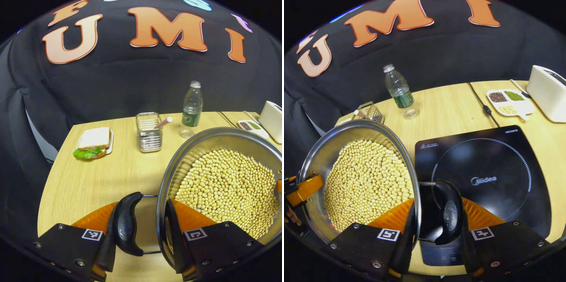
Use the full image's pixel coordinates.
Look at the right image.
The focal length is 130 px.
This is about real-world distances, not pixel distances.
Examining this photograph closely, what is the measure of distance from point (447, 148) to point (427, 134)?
0.12 meters

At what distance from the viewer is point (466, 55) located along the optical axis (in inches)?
16.52

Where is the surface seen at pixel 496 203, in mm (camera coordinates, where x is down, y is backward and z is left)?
(121, -164, -121)

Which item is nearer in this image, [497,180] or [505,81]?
[497,180]

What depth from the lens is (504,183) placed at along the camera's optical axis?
180 millimetres

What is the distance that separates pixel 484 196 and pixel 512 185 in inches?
2.34

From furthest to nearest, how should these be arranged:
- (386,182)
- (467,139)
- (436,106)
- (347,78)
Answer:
1. (347,78)
2. (436,106)
3. (467,139)
4. (386,182)

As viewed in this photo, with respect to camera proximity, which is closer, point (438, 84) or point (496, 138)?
point (496, 138)

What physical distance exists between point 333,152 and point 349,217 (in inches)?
5.96

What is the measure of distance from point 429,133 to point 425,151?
0.11 metres

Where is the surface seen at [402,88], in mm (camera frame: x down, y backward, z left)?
(-179, -342, 71)

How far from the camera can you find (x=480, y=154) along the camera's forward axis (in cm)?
22.9

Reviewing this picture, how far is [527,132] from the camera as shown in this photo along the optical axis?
26.4cm

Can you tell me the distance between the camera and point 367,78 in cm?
54.5

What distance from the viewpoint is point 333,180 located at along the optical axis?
0.647 feet

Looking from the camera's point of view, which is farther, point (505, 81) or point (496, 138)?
point (505, 81)

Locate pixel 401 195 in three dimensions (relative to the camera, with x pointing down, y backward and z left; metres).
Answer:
(0.085, -0.155, 0.034)

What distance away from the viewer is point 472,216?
0.283 feet

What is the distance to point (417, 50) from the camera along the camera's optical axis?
0.41 metres

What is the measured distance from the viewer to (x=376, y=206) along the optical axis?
157 mm

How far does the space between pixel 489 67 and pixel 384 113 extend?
561 millimetres

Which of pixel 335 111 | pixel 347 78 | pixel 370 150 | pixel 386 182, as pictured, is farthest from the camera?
pixel 335 111

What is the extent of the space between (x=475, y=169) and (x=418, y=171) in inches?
4.39
